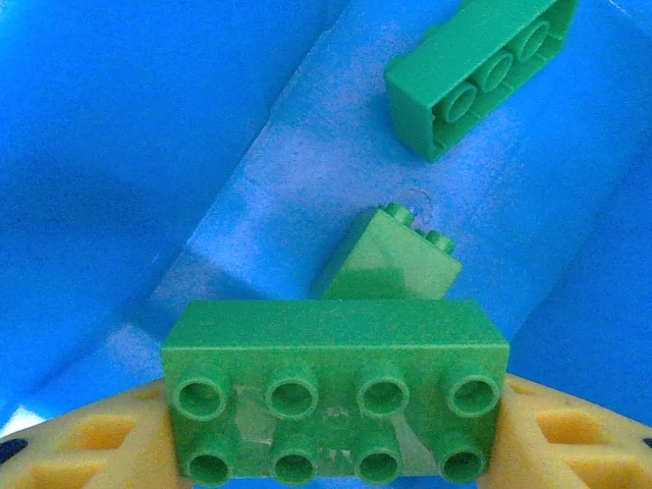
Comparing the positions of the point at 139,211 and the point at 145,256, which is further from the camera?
the point at 145,256

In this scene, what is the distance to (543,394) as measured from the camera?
7.8cm

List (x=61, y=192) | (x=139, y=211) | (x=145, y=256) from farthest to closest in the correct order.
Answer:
(x=145, y=256) > (x=139, y=211) > (x=61, y=192)

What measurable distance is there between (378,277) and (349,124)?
0.06m

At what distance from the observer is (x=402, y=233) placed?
0.12m

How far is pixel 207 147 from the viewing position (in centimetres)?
10.5

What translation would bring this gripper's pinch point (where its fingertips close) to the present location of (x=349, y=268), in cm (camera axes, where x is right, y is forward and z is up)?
(0.6, 2.4, 2.9)

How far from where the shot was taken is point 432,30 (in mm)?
135

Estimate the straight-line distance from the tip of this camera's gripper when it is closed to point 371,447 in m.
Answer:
0.02

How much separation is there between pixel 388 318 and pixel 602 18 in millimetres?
156

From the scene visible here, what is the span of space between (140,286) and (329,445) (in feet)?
0.26

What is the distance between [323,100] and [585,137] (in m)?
0.10

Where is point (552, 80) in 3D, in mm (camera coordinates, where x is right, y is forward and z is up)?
(87, 152, 63)

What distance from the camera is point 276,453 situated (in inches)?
2.87

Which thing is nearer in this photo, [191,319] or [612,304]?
[191,319]

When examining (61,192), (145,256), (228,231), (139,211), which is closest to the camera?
(61,192)

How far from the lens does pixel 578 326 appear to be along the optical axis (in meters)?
0.14

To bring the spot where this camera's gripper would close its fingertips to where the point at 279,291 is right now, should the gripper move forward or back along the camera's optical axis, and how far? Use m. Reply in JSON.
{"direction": "forward", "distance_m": 0.054}

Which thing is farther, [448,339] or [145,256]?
[145,256]

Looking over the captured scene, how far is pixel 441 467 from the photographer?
7.5cm

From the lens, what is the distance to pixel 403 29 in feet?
0.48

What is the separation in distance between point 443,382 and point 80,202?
71 millimetres

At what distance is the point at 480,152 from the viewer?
5.96 inches

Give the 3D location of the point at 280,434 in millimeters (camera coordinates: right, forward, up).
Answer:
(-9, 76, -36)

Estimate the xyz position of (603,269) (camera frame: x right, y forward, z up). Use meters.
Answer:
(0.098, 0.139, -0.009)

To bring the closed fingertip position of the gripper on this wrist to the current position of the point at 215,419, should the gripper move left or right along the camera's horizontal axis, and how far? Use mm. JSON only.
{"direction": "left", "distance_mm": 22}
